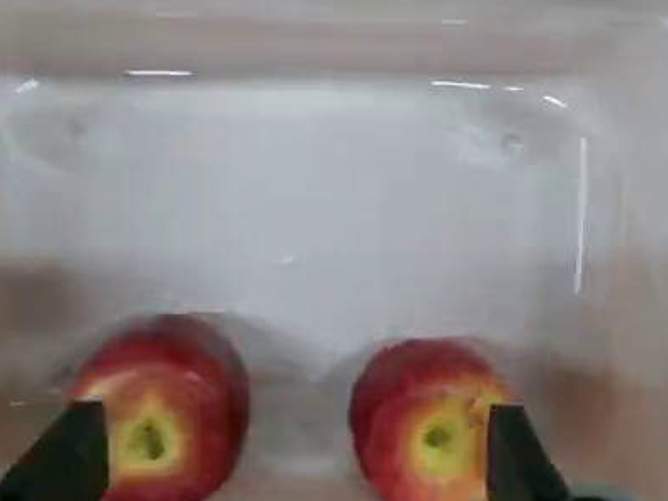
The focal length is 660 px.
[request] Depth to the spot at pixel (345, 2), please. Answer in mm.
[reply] 218 mm
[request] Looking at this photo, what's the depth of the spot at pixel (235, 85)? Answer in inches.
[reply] 11.8 in
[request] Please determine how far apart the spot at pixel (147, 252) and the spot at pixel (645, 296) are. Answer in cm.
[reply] 23.1 cm
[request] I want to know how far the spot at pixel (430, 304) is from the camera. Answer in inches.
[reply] 12.4 in
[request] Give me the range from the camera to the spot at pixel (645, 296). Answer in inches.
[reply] 11.9 in
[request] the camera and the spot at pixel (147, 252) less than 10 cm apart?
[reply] No
